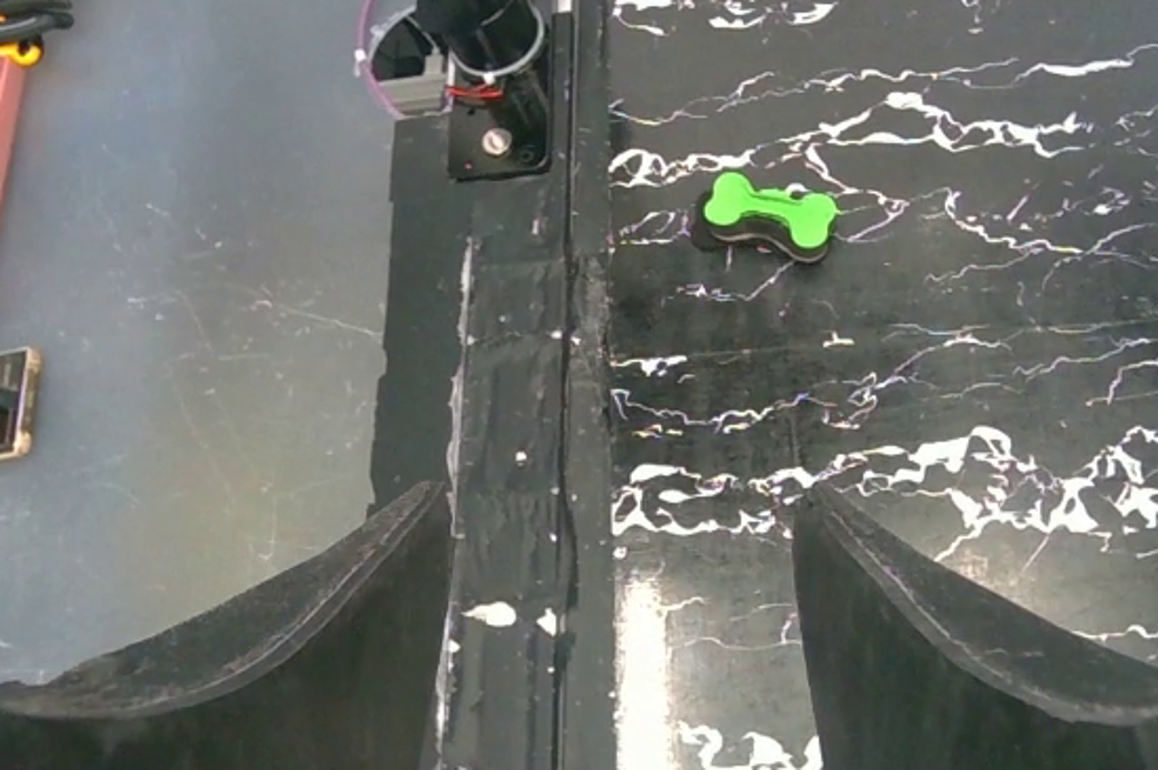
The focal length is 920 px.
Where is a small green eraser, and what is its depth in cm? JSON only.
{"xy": [777, 217], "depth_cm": 52.2}
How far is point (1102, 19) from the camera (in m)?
0.542
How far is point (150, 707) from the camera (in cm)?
5.8
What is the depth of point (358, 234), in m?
0.613
